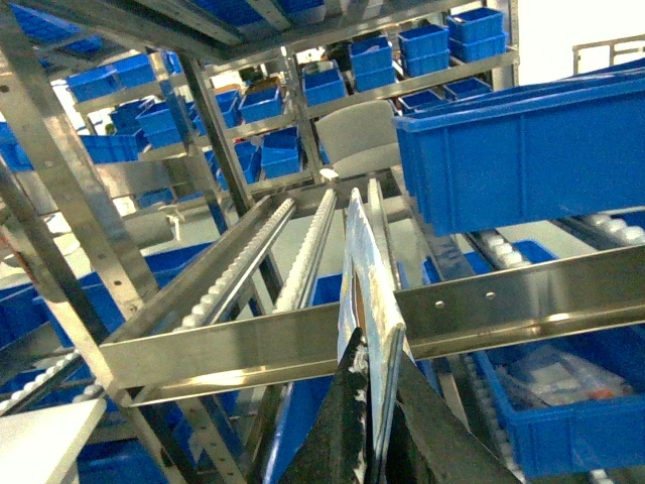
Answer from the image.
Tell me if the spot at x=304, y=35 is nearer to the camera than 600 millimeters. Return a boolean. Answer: false
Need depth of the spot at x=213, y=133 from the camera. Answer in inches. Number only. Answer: 42.6
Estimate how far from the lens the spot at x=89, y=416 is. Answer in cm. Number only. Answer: 70.3
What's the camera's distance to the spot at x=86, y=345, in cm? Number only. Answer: 66.4
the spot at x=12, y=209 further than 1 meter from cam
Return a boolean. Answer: false
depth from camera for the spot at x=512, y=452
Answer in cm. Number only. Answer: 84.4
